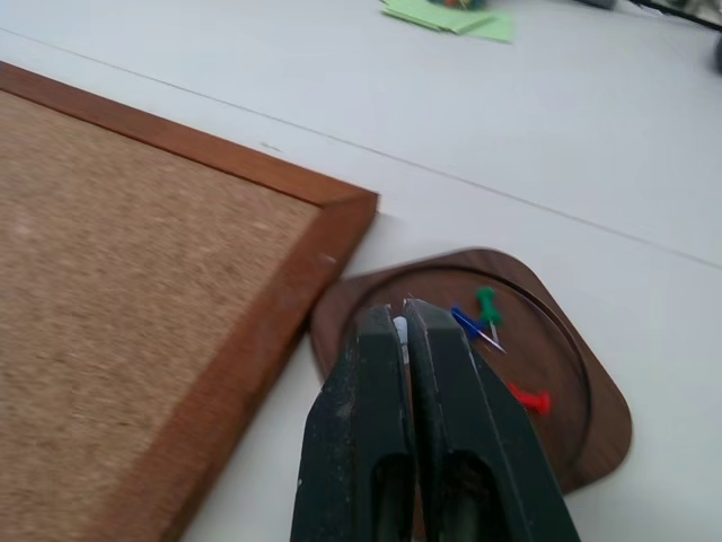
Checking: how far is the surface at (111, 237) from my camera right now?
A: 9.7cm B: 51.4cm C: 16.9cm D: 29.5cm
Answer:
C
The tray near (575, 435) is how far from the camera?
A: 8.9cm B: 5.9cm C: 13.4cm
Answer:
C
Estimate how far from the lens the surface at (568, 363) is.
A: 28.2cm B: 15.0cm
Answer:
B
